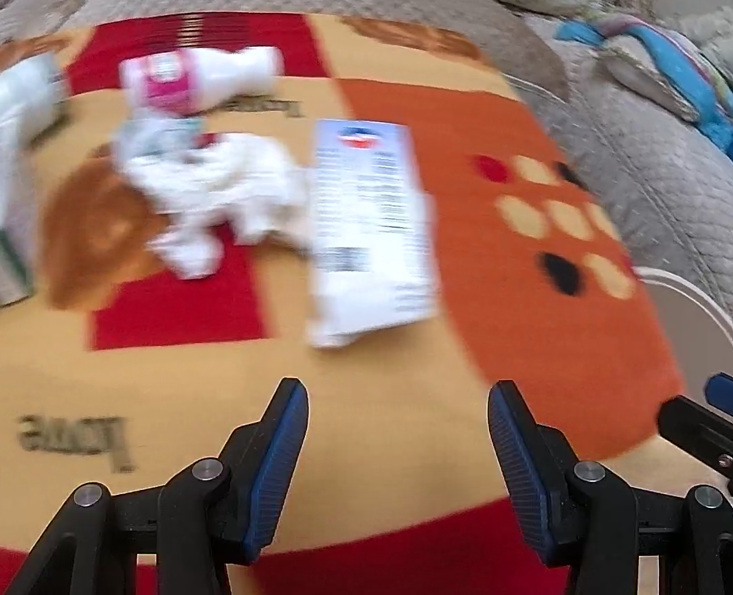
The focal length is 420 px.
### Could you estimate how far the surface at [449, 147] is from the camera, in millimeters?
291

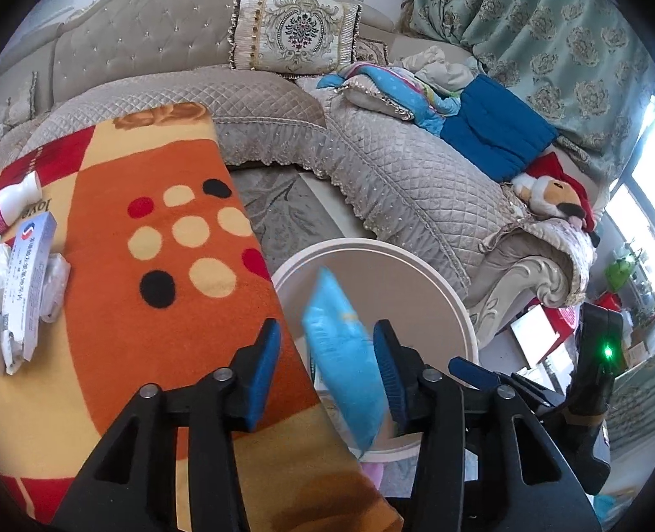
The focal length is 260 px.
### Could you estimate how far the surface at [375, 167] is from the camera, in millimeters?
799

